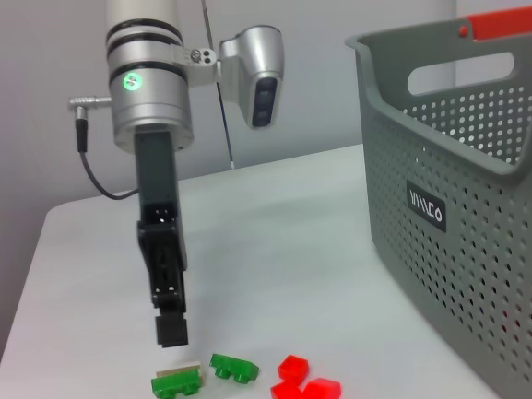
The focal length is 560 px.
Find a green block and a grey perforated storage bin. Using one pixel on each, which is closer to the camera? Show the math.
Green block: at (228, 366), depth ~ 39.0 cm
Grey perforated storage bin: at (492, 266), depth ~ 31.2 cm
Compare the depths: 31.2 < 39.0
Closer to the camera: grey perforated storage bin
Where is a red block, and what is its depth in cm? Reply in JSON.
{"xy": [320, 395], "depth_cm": 35.1}
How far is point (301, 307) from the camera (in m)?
0.46
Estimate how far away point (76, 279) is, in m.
0.55
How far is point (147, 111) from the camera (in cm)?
38.1
